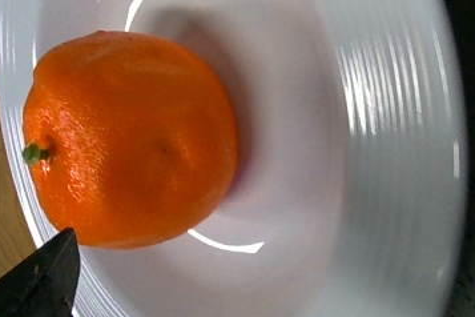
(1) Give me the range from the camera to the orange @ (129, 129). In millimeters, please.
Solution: 147 mm
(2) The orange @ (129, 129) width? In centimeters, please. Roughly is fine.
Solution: 7 cm
